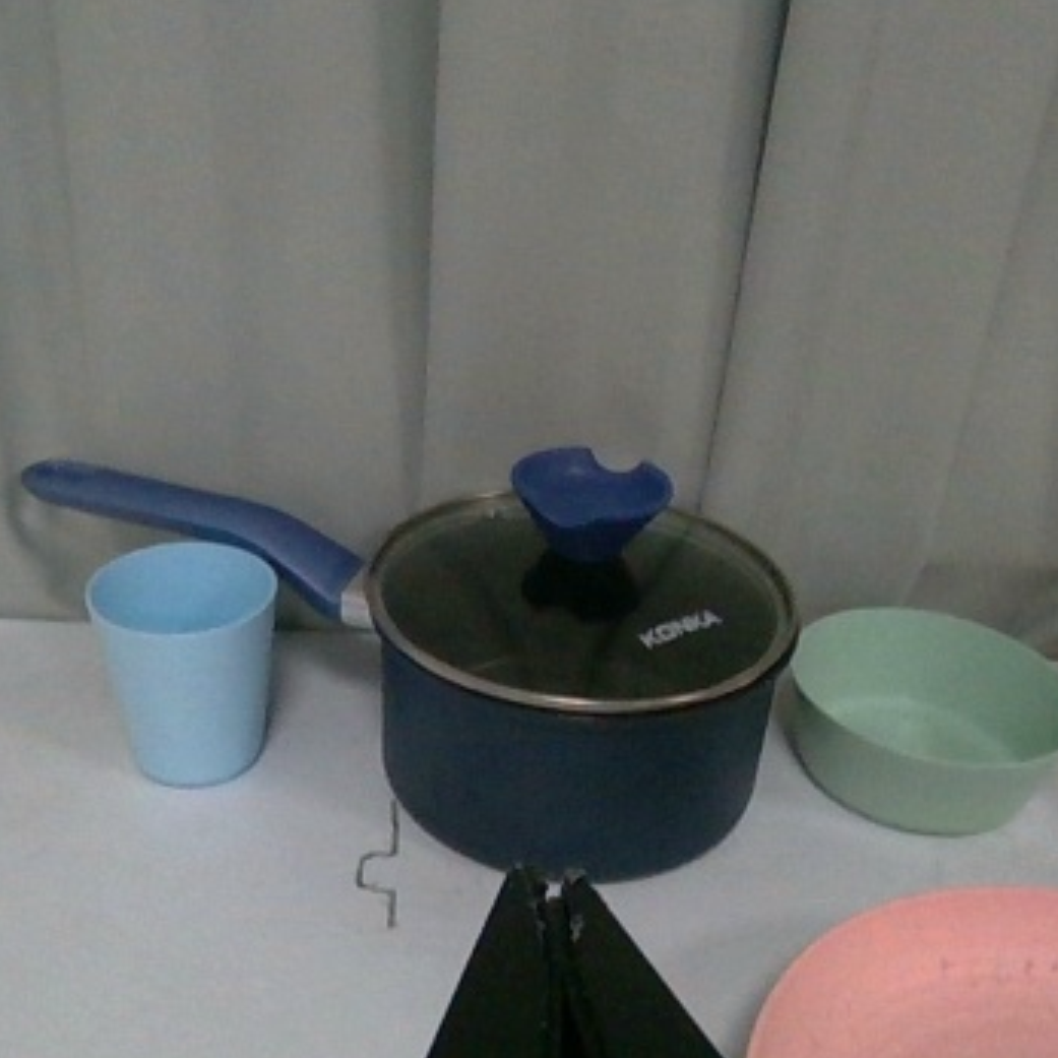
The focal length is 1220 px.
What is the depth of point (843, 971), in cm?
40.1
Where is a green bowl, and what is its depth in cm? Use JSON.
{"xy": [931, 724], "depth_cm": 56.6}
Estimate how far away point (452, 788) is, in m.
0.472
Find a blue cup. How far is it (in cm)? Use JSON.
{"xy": [184, 742], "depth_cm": 50.4}
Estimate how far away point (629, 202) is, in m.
0.474
